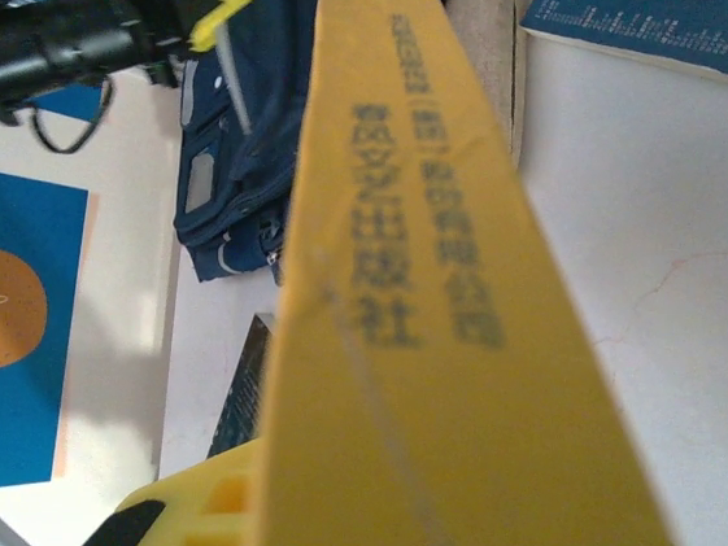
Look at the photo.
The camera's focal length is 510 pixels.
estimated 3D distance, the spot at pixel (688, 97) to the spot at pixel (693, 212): 0.057 m
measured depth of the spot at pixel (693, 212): 0.232 m
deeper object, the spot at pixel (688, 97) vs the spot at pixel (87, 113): the spot at pixel (87, 113)
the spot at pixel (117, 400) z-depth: 0.761 m
